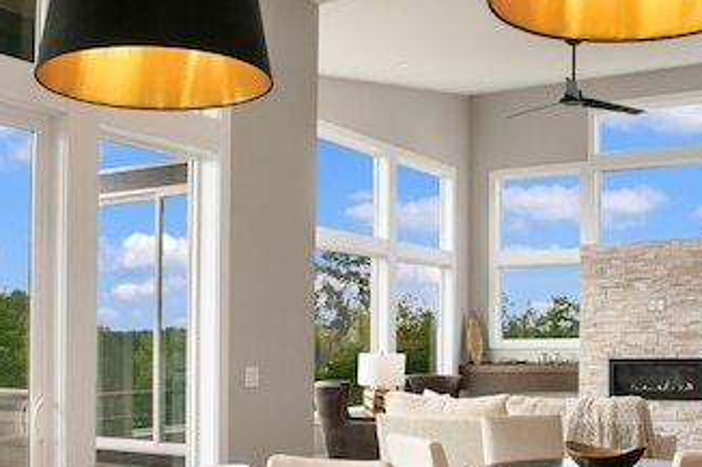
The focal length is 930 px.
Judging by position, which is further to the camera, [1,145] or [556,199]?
[556,199]

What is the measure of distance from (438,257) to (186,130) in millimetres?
6853

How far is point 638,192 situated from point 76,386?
8455mm

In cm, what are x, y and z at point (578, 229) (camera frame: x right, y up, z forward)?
(281, 5, 1152)

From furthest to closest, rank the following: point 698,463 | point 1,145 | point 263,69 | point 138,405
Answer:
point 138,405 → point 1,145 → point 698,463 → point 263,69

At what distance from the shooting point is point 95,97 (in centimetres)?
212

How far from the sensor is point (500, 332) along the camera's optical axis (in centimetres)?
1198

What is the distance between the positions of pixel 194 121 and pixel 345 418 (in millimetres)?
3258

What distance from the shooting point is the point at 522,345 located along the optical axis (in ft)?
38.7

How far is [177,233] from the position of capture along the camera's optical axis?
17.1 ft

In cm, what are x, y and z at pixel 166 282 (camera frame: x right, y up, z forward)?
(-101, -28, 512)

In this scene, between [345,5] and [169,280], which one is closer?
[169,280]

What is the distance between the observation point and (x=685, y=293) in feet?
33.3

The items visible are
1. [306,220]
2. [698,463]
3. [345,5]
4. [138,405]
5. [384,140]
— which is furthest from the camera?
[384,140]

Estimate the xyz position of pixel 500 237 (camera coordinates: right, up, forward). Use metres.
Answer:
(1.94, -0.06, 12.07)

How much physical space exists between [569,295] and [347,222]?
3297mm

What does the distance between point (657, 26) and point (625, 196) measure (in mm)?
9914

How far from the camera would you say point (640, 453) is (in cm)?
425

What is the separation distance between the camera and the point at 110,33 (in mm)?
1717

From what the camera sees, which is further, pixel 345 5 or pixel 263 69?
pixel 345 5

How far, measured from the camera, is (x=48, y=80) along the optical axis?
2.02 m

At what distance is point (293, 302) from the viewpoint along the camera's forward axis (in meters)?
5.88

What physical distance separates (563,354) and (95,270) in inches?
323
